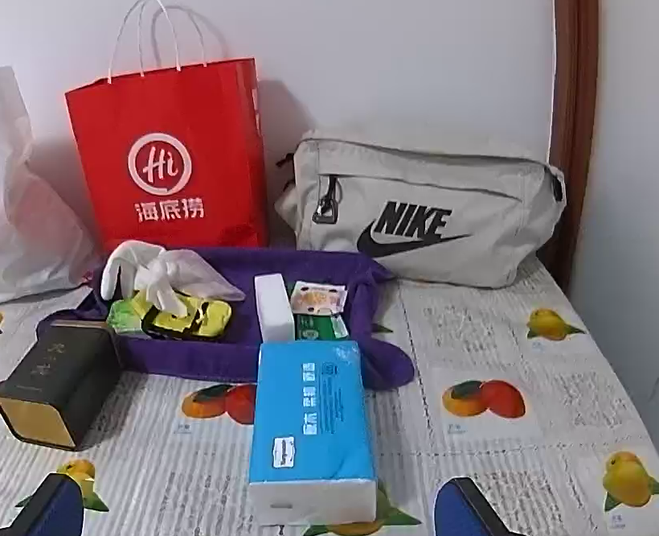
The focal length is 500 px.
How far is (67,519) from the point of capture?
8.9cm

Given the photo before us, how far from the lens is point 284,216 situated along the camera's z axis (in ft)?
2.244

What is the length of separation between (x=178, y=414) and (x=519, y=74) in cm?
69.5

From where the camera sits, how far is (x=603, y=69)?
2.094 feet

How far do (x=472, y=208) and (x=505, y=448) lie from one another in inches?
12.19

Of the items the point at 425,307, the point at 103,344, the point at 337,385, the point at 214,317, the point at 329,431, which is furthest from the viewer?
the point at 425,307

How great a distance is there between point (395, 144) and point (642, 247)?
0.378 metres

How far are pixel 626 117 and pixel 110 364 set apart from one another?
0.747 meters

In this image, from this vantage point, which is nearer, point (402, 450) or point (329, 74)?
point (402, 450)

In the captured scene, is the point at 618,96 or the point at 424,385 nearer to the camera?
the point at 424,385

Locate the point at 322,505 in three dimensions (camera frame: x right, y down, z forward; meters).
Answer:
(-0.002, 0.166, 0.319)

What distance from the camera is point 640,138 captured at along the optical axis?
0.582 metres

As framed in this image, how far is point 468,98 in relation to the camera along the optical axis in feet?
2.381

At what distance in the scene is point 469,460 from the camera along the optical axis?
385mm

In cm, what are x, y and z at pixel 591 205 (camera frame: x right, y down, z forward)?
(43.0, -11.5, 72.6)

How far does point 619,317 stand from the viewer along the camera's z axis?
663mm

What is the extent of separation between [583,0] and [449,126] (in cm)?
31.7

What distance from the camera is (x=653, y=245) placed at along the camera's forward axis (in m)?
0.577

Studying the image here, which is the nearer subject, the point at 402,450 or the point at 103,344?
the point at 402,450

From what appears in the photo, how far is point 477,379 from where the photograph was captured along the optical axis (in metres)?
0.472

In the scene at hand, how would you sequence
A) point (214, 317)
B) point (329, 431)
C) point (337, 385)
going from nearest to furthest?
point (329, 431)
point (337, 385)
point (214, 317)

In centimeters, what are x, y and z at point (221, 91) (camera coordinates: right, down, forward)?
(-12.3, -21.7, 56.2)

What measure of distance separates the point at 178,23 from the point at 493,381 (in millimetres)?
618
